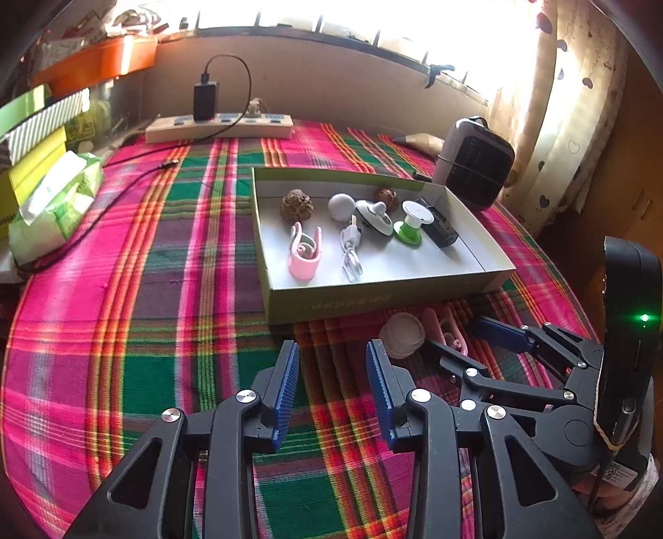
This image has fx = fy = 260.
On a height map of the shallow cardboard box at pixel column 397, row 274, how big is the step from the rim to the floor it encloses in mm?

36

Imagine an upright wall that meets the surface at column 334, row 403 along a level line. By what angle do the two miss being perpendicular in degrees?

0

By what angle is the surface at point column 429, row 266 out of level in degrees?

1

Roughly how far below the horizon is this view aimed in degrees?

45

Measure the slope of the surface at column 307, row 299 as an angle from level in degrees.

88

